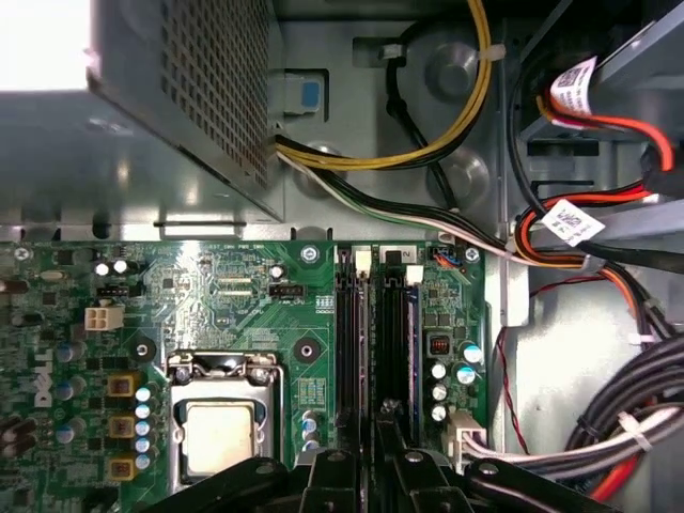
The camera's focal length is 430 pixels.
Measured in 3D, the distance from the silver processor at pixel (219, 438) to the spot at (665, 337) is 17.6 cm.
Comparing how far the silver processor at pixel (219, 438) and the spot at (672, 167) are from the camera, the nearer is the spot at (672, 167).
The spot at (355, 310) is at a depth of 17.2 cm.
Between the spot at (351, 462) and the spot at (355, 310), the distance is 7.4 cm.
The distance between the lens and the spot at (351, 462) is 10.4 cm.
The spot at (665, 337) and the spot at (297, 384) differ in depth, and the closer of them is the spot at (665, 337).
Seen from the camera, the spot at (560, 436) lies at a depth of 20.1 cm.
